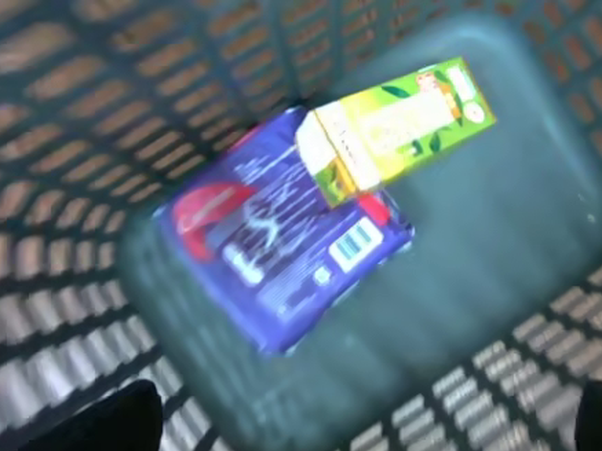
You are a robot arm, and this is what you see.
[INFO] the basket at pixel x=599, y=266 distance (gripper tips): 12 in
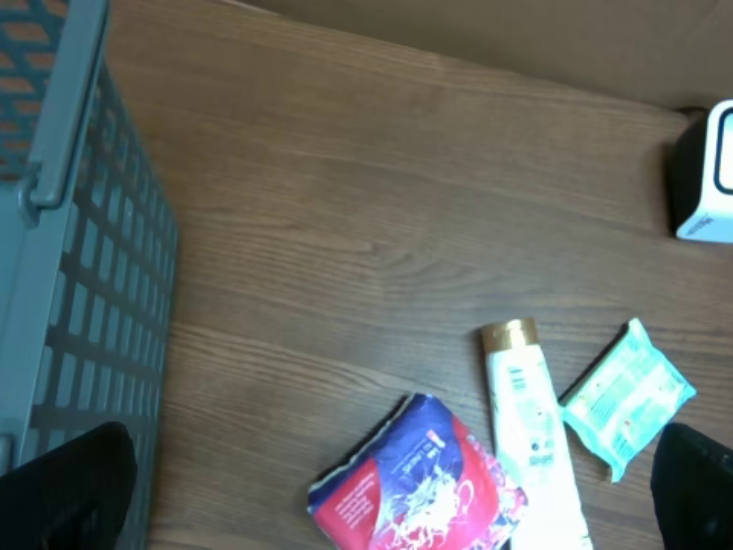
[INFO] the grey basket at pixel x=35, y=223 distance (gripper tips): 7 in
